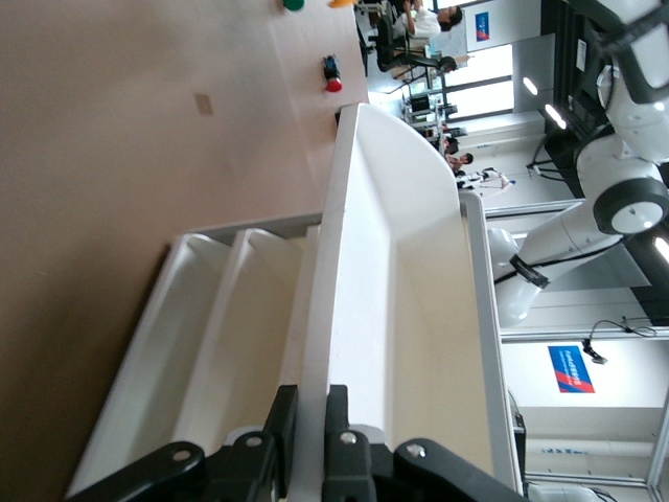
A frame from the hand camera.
Estimate how far from the lens the spot @ column 331, row 75 is. I need it in mm.
923

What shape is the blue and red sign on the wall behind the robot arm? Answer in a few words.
Roughly rectangular

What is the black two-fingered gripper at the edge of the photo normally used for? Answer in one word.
Grasping

How far from the spot @ column 331, row 75 is the spot at pixel column 627, row 209 (mm)?
651

Tell me which of the spot at pixel column 360, row 443 and the spot at pixel column 170, row 147 sits nearer to the lens.
spot at pixel column 360, row 443

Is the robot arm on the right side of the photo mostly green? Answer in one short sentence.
No, the robot arm is mostly white.

Would you say the spot at pixel column 216, row 395 is behind the spot at pixel column 202, row 266, depth-wise, from the camera's view? Yes or no?
no

